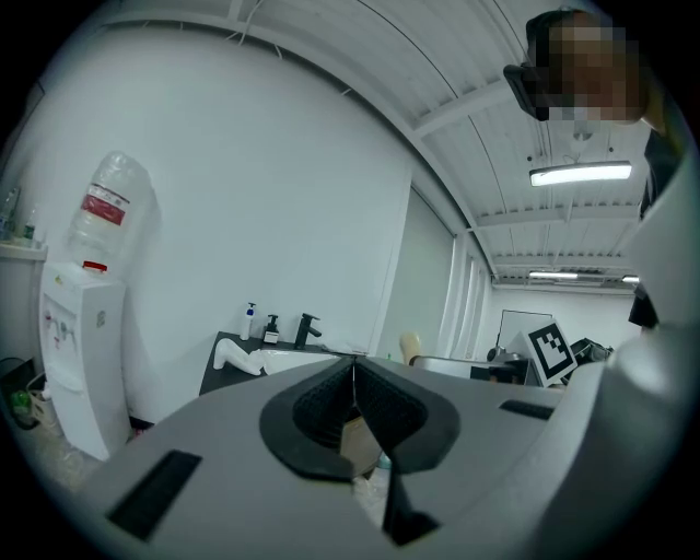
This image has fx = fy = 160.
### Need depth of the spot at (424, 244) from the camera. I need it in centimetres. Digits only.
189.7

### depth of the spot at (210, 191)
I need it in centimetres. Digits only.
59.4

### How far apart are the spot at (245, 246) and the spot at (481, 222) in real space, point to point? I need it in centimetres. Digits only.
313.6

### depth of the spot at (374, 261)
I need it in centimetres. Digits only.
118.9

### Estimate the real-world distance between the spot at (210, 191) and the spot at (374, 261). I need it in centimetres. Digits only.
107.1

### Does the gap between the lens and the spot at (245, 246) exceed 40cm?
yes

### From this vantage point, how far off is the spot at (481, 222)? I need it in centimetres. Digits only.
222.0

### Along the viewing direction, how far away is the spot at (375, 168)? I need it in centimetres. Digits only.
118.8

